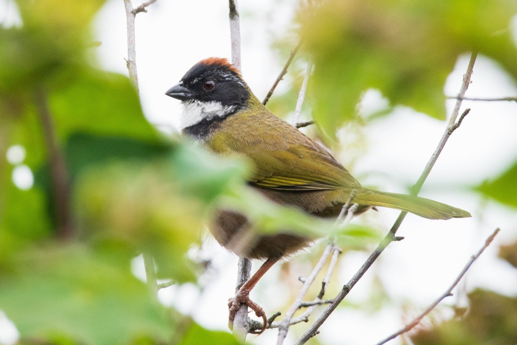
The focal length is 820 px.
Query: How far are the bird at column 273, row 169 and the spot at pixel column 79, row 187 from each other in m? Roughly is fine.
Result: 0.25 meters.
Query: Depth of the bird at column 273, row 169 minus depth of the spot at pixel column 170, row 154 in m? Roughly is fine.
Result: 0.24 meters.
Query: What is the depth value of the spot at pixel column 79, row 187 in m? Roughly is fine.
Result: 0.20 meters.
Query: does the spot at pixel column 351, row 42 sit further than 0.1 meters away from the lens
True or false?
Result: True.
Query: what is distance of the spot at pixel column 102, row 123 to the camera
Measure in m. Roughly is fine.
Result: 0.20 meters.
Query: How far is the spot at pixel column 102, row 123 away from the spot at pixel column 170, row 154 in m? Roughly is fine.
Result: 0.02 meters.
